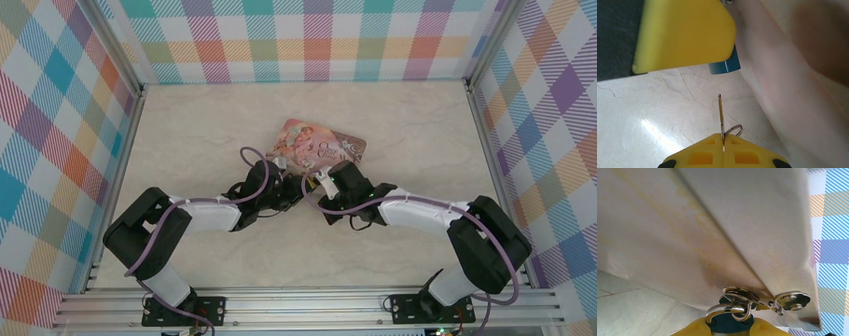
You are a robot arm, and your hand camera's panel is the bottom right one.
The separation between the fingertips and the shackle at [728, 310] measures 23 mm.
